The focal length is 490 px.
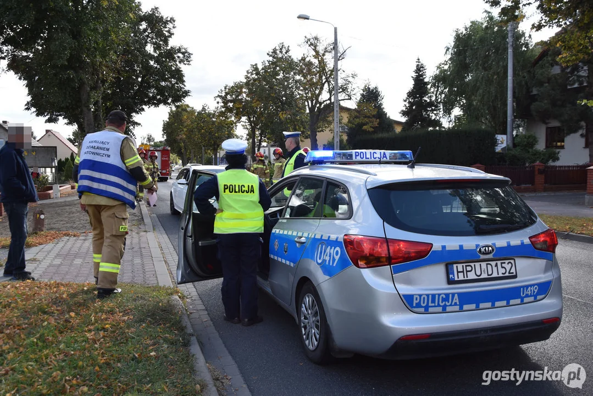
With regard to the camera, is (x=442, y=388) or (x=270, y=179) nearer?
(x=442, y=388)

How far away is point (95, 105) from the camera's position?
25.0 metres

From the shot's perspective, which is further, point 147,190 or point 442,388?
point 147,190

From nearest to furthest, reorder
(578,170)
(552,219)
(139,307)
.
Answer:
(139,307), (552,219), (578,170)

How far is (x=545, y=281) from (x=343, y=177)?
164 cm

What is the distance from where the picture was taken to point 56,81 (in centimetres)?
1928

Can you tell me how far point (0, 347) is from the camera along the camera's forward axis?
12.3 feet

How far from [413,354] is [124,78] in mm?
30103

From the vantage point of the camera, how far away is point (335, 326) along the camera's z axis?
11.4 feet

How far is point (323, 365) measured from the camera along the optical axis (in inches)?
152

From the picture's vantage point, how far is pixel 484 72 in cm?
3506

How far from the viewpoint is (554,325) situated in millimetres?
3443

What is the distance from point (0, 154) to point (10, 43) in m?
15.5

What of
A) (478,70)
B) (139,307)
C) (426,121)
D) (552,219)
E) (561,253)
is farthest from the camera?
(426,121)

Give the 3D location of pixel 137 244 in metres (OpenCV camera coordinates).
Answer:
(-3.06, 0.89, 9.43)

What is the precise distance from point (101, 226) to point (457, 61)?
36561 mm

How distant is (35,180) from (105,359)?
2406 centimetres

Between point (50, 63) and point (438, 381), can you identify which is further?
point (50, 63)

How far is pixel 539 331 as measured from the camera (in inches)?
133

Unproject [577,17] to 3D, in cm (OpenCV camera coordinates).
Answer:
(837, -536, 1456)

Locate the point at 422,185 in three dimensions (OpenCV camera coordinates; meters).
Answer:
(0.91, -0.09, 3.52)

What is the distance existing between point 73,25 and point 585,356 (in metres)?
18.9

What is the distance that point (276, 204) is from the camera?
6.02 metres
